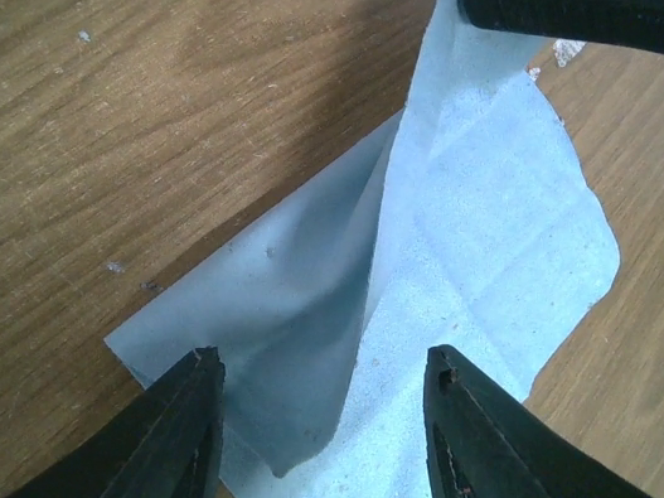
Input: lateral offset of the light blue cloth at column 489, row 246 from the gripper fingers? (in m)
Output: 0.046 metres to the right
Input: Along the gripper's pointing direction, how far is the fingertip plane from the light blue cloth? (in m)
Output: 0.048 metres
